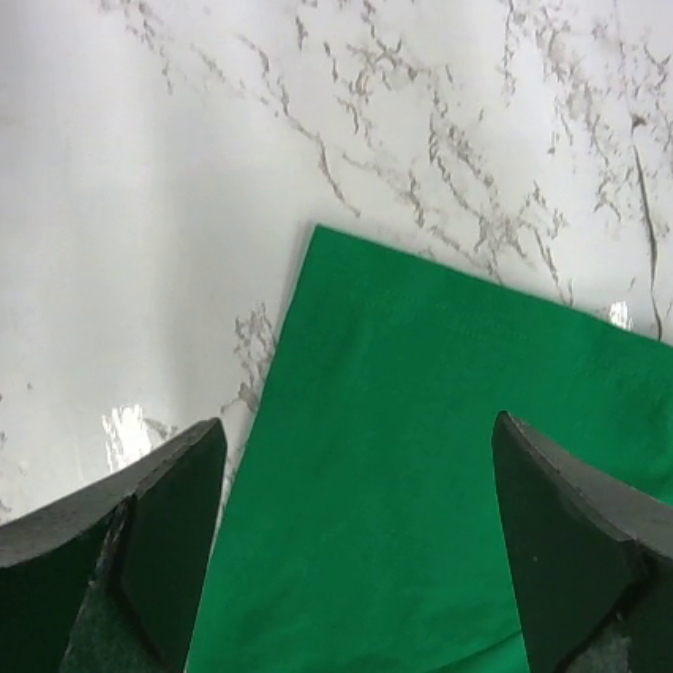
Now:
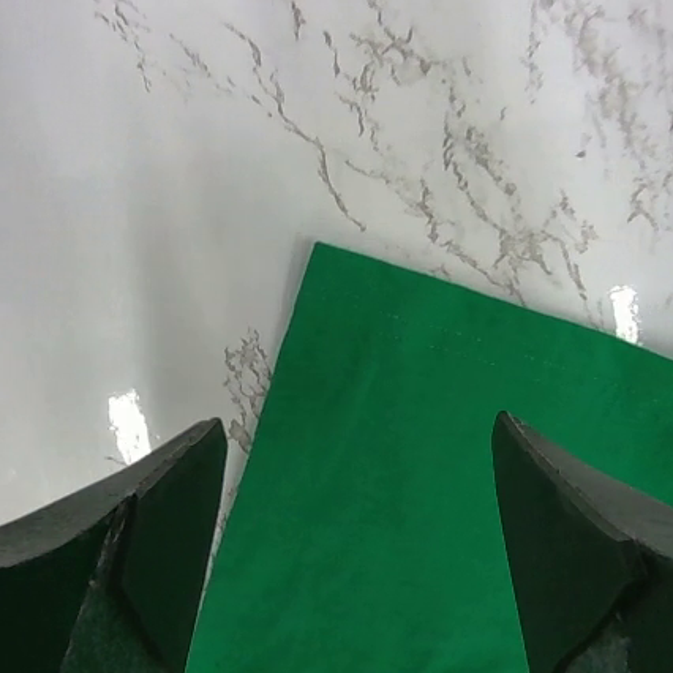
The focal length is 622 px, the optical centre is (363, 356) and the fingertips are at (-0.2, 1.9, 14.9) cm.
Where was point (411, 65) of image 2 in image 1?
[400, 72]
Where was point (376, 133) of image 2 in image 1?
[370, 131]
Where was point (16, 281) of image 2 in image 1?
[53, 262]
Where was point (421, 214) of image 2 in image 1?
[409, 202]
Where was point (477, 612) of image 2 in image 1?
[462, 563]
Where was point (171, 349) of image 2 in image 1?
[187, 320]
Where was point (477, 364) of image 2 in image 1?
[460, 336]
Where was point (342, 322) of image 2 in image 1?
[339, 297]
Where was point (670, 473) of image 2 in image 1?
[634, 436]
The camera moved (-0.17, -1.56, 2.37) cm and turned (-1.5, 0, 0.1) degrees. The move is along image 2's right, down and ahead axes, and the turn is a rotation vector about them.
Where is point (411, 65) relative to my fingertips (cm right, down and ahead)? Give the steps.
In image 1: (400, 72)
Lens distortion: small
Without the rotation = (400, 72) rotated by (1.5, 0, -0.1) degrees = (400, 52)
Shift in y = 52 - 65 = -13 px
Pixels from centre = 52 - 356 = -304 px
Depth = (focal length · move down - pixels from centre · move ahead) / shift = (622 · (-1.56) - (-304) · 2.37) / (-13) = (-970.32 - (-720.48)) / (-13) = -249.84 / (-13) = 19.2 cm
Right of the camera = (x - centre x) · depth / focal length = (411 - 363) · 19.2 / 622 = 1.5 cm
Down from the camera = (y - centre y) · depth / focal length = (65 - 356) · 19.2 / 622 = -9.0 cm
Offset = (right, down, depth) - fingertips = (1.5, -9.0, 19.2) - (-0.2, 1.9, 14.9) = (1.7, -10.9, 4.3) cm
If I closed now, would that point be between the fingertips? no
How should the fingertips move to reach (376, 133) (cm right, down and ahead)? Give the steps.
In image 1: (370, 131)
Lens distortion: small
Without the rotation = (370, 131) rotated by (1.5, 0, -0.1) degrees = (370, 112)
Shift in y = 112 - 133 = -21 px
Pixels from centre = 112 - 356 = -244 px
Depth = (focal length · move down - pixels from centre · move ahead) / shift = (622 · (-1.56) - (-244) · 2.37) / (-21) = (-970.32 - (-578.28)) / (-21) = -392.04 / (-21) = 18.7 cm
Right of the camera = (x - centre x) · depth / focal length = (376 - 363) · 18.7 / 622 = 0.4 cm
Down from the camera = (y - centre y) · depth / focal length = (133 - 356) · 18.7 / 622 = -6.7 cm
Offset = (right, down, depth) - fingertips = (0.4, -6.7, 18.7) - (-0.2, 1.9, 14.9) = (0.6, -8.6, 3.8) cm
If I closed now, would that point be between the fingertips? no
